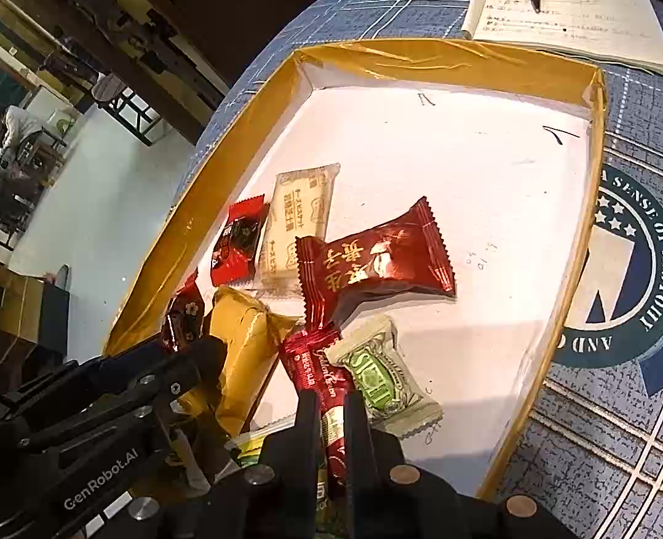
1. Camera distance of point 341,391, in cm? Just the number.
16.8
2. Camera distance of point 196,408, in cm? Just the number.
18.0
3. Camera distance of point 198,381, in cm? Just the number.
15.6
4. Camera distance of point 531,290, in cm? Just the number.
16.0
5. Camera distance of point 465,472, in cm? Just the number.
13.8
